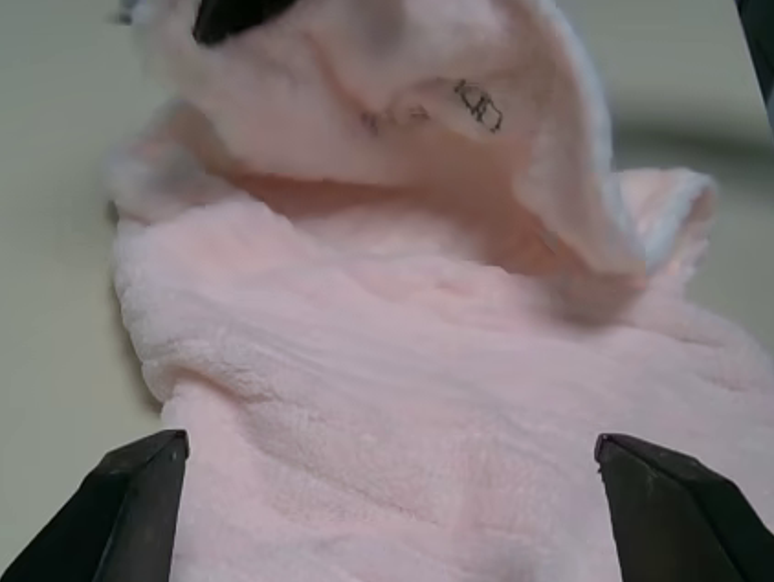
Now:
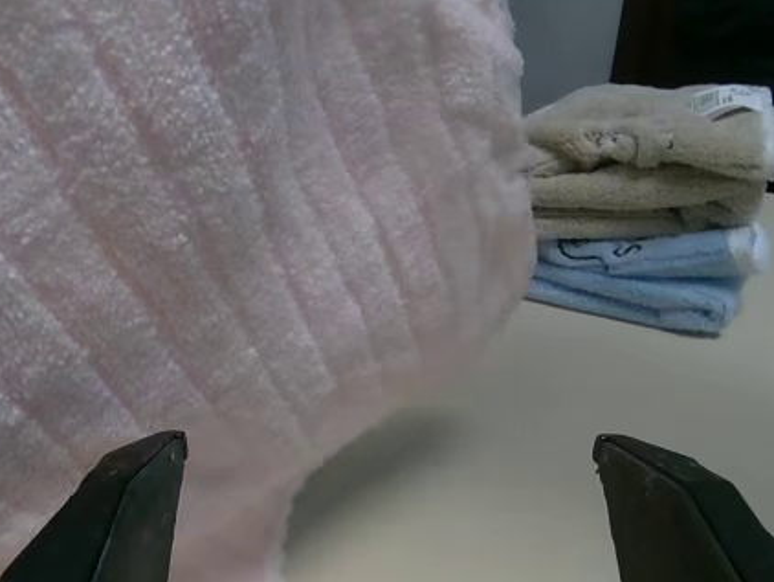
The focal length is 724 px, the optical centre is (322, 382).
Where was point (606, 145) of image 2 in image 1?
out of view
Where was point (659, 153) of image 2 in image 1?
out of view
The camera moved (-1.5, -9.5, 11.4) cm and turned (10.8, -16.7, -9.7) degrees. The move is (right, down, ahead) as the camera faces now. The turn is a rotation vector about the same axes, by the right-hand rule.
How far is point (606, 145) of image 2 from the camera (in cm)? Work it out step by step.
Match in image 1: out of view, so can't triangulate
Depth by eye: about 35.8 cm
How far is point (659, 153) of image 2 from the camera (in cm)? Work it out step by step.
Match in image 1: out of view, so can't triangulate
Depth by eye: about 34.3 cm
